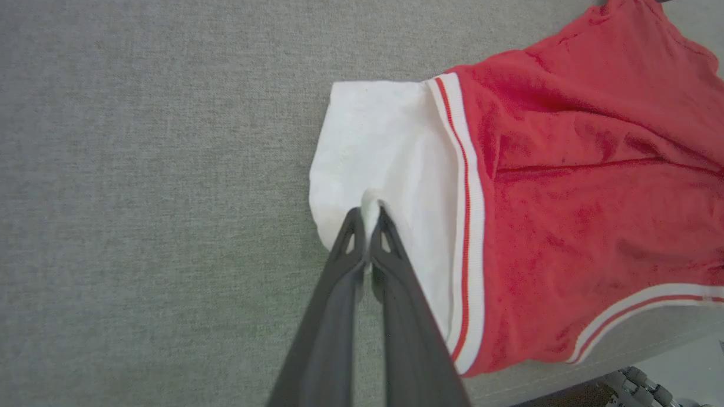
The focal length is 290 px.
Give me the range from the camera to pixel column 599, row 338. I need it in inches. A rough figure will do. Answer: It's 8 in away.
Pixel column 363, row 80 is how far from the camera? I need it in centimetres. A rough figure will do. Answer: 16 cm.
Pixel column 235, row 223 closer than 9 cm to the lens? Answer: no
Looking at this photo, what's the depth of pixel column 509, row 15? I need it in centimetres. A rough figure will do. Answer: Its depth is about 20 cm.
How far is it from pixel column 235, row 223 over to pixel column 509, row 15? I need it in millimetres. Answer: About 231 mm.
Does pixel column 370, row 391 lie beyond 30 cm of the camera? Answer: no
